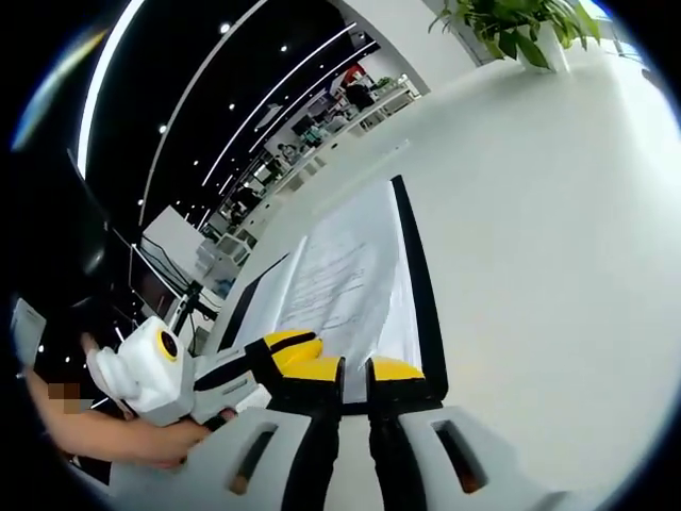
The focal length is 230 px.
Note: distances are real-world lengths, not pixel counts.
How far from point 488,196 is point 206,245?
405.3 centimetres

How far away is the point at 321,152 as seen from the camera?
7.402 feet

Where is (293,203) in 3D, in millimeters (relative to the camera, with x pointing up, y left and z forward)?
(236, 235, 896)

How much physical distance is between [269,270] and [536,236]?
19.20 inches

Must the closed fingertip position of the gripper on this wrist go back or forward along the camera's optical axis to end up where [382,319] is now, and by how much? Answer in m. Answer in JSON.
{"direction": "forward", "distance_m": 0.031}

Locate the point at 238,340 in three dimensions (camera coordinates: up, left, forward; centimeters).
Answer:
(-14.9, 20.7, 36.5)

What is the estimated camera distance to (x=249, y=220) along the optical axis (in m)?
2.932

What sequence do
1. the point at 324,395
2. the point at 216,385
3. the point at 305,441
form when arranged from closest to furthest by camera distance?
the point at 305,441
the point at 324,395
the point at 216,385

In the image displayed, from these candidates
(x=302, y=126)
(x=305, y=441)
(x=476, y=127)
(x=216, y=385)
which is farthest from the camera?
(x=302, y=126)

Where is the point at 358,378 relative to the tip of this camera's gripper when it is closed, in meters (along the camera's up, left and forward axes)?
(-0.017, -0.002, 0.010)

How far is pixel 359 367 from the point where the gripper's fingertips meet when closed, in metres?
0.019

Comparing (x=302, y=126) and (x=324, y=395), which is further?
(x=302, y=126)

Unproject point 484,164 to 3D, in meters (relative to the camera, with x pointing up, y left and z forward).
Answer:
(0.109, -0.153, 0.204)

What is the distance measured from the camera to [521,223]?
0.431ft

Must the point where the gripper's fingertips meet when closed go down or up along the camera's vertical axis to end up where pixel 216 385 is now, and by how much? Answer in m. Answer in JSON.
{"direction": "down", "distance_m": 0.045}

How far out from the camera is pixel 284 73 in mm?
3505

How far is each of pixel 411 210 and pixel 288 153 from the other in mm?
5915

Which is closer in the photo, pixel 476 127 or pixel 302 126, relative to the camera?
pixel 476 127

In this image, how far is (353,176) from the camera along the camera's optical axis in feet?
1.730

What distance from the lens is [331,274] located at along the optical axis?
0.261 m

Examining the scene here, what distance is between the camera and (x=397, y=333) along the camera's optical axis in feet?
0.465

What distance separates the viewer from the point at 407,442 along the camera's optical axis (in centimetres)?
4.4

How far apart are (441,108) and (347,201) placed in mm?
384

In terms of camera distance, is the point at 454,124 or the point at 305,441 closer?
the point at 305,441

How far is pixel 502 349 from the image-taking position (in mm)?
95

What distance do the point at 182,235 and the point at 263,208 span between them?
2.476m

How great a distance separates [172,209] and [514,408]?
5473 mm
